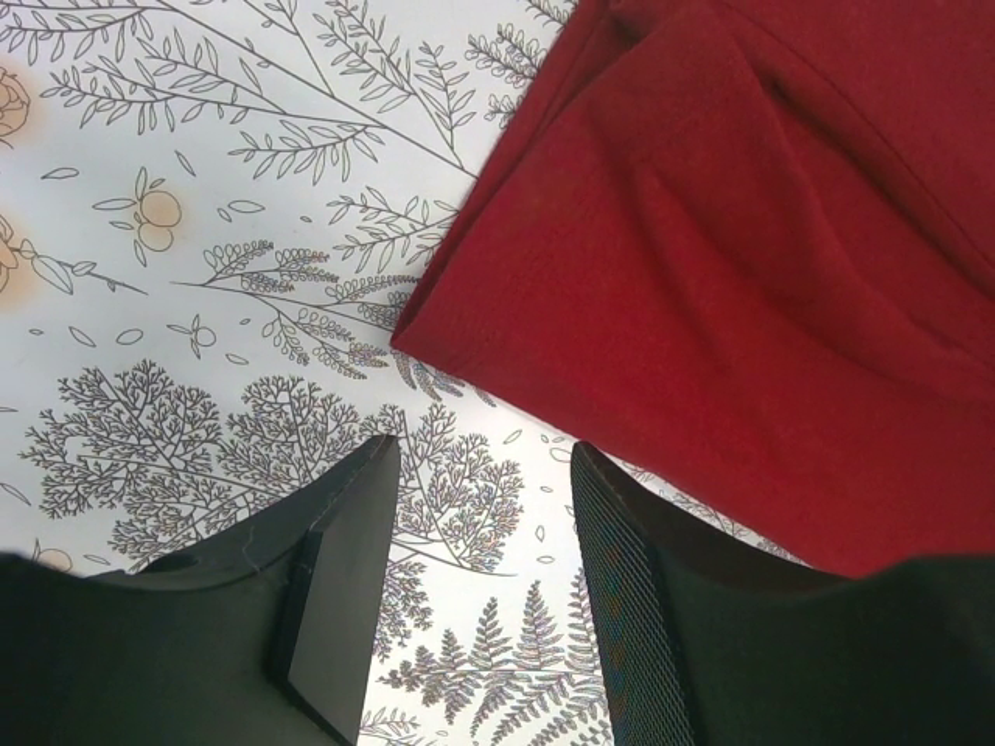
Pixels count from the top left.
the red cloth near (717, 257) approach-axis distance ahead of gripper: 0.070 m
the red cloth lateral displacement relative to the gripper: Right by 0.074 m
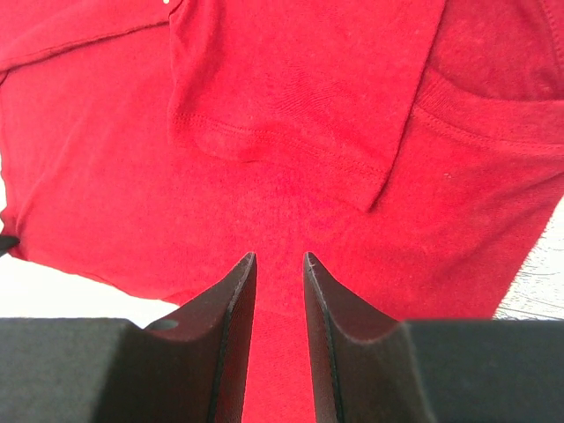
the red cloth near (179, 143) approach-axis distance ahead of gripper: 0.146 m
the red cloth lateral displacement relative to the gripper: Left by 0.084 m
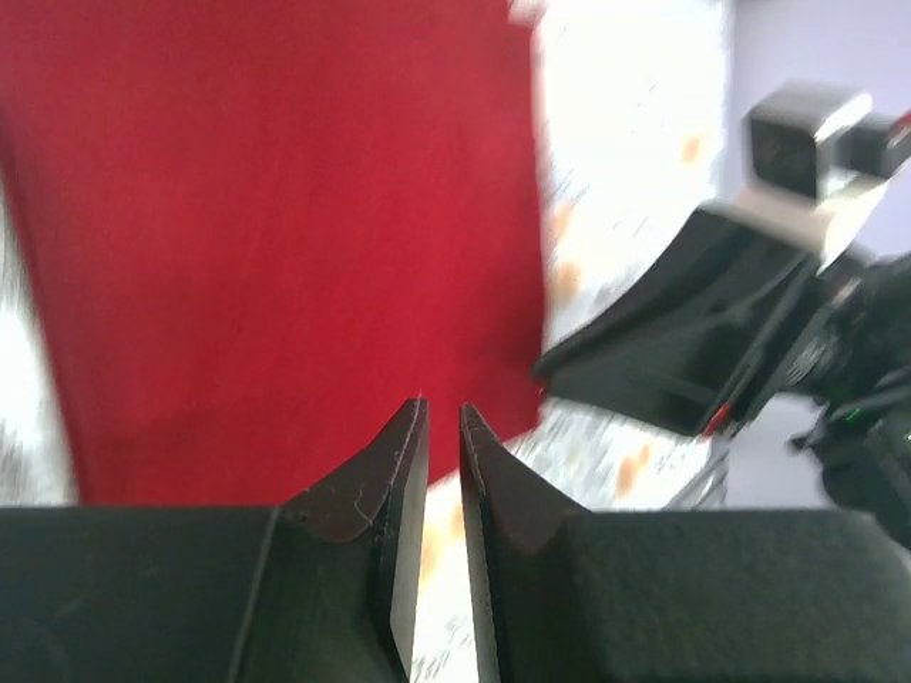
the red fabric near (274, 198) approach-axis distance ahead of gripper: 0.083 m
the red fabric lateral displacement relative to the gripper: Left by 0.059 m
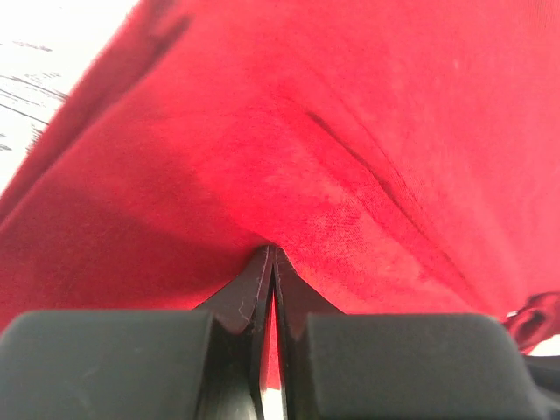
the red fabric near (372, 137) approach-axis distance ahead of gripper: 0.026 m
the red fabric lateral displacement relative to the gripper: Right by 0.040 m
